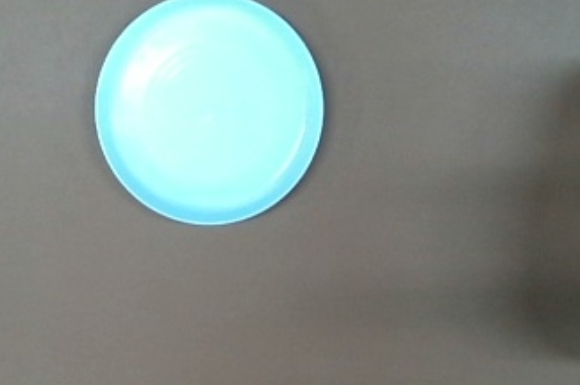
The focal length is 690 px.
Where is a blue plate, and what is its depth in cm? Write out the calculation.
Position in the image: (209, 90)
Edges: (95, 108), (322, 108)
Size in pixels = 322 - 95 = 227 px
Actual size ≈ 18.5 cm
Depth = focal length × actual size / size in pixels = 690 × 18.5 / 227 = 56.2 cm
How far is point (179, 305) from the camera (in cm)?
61.4
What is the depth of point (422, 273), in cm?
59.6
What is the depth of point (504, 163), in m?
0.572
